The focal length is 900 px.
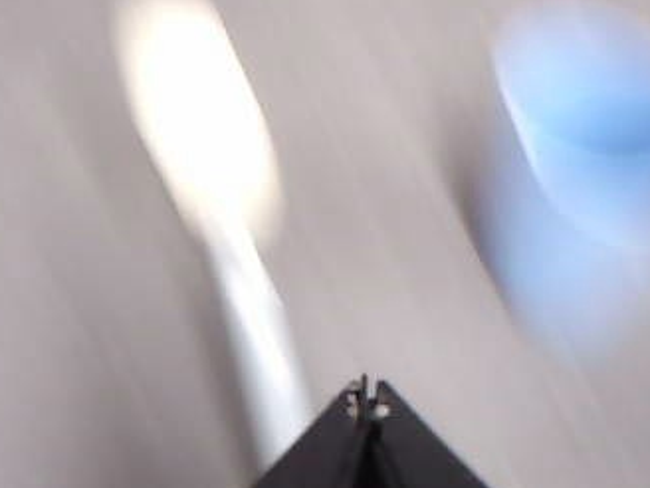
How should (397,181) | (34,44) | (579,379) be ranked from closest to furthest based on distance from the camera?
(579,379) < (397,181) < (34,44)

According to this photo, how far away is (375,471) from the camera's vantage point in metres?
0.109

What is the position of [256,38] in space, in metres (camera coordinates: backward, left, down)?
(-0.535, 0.040, -0.122)

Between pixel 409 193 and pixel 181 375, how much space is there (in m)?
0.154

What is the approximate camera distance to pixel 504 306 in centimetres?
43.3

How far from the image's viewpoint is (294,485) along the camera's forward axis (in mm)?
98

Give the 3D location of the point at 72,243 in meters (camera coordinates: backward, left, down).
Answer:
(-0.442, 0.122, -0.001)

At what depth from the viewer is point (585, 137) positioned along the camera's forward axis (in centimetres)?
40.5

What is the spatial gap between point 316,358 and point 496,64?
0.752ft

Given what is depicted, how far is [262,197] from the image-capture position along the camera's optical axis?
465mm

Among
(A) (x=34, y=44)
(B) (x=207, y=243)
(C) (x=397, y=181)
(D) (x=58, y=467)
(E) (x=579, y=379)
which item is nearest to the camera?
(D) (x=58, y=467)

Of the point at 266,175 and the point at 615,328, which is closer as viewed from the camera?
the point at 615,328

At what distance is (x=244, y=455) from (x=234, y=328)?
0.205 ft

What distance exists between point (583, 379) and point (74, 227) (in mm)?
255

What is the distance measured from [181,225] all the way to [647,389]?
0.777 ft

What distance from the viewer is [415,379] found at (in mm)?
409

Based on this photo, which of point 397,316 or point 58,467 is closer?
point 58,467

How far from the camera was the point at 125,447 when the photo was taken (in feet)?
1.254

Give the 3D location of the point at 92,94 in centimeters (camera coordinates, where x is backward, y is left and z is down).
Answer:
(-50.0, 12.7, -8.2)

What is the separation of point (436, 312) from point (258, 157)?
0.419 ft

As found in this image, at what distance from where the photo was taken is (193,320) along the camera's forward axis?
42.0cm

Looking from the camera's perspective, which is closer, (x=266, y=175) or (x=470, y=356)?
(x=470, y=356)

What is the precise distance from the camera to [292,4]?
0.555 metres
